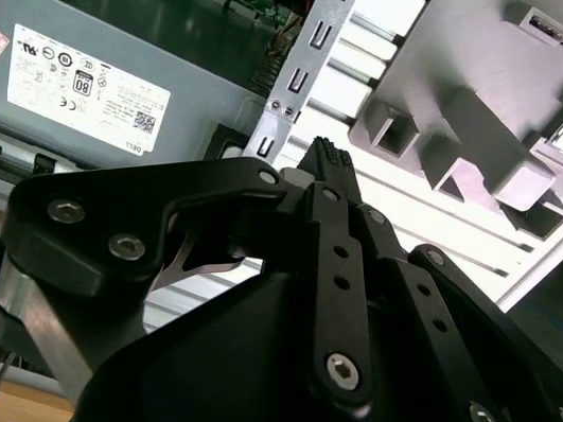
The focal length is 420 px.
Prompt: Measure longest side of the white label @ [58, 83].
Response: 78 mm

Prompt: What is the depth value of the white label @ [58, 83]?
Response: 210 mm

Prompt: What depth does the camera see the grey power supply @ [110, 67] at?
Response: 205 mm

